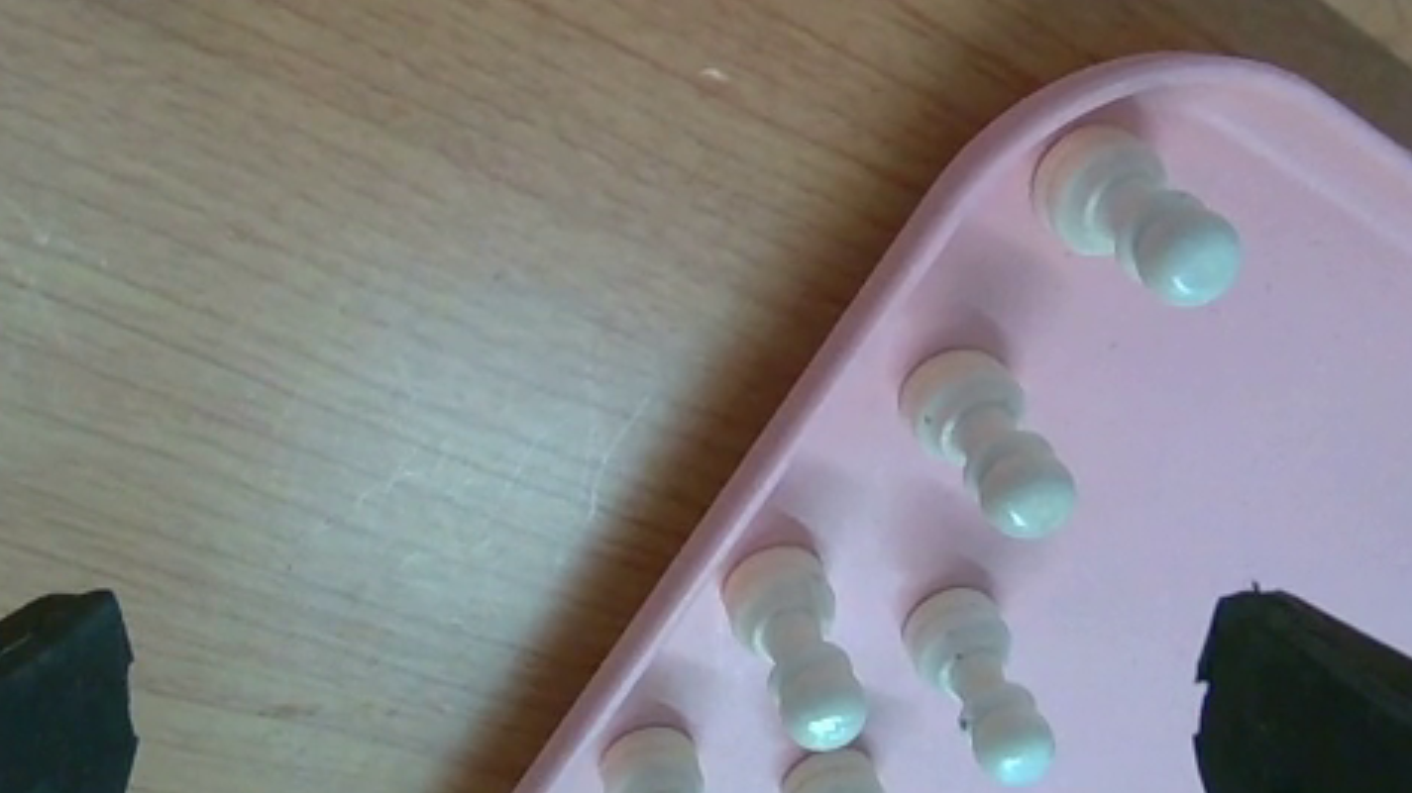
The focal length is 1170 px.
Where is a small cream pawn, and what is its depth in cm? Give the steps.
Position in the image: (777, 595)
Opposite edges: (761, 554), (833, 746)
Span in the image = √((833 - 761)² + (746 - 554)²) = 205 px
Real span ≈ 2.8 cm
Distance = focal length × real span / span in the image = 1170 × 2.8 / 205 = 16.0 cm
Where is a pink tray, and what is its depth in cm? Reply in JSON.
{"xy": [1377, 435], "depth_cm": 18.1}
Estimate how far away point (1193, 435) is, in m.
0.17
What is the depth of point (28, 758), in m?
0.08
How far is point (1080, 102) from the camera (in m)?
0.13
